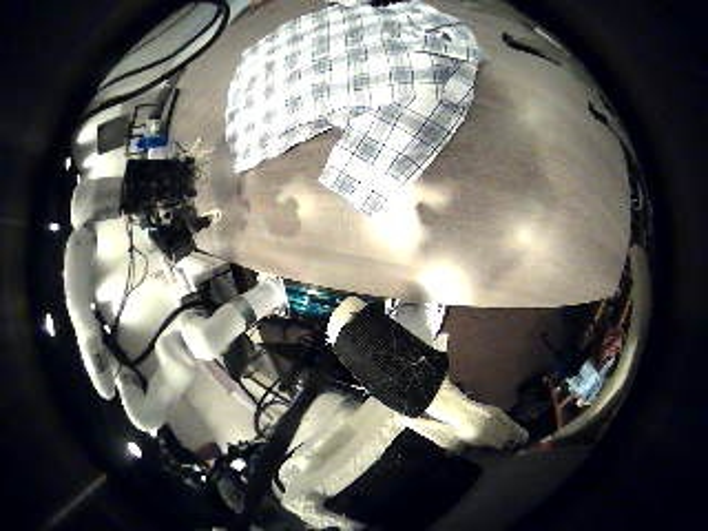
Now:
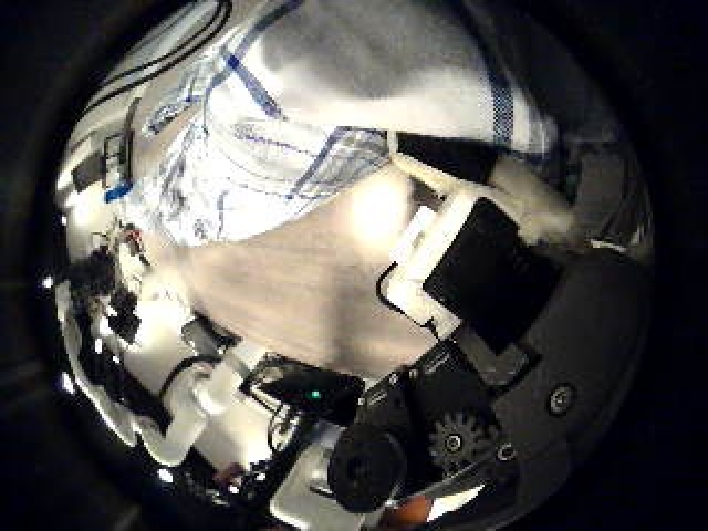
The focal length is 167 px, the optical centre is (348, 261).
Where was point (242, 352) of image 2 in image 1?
[252, 298]
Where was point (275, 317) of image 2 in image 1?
[321, 215]
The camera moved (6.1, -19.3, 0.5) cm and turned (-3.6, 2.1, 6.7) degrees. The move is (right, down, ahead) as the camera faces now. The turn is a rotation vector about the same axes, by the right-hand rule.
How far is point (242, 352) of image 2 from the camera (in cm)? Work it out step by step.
Match in image 1: (252, 298)
Lens distortion: too large to triangulate
Estimated depth ≈ 45.2 cm
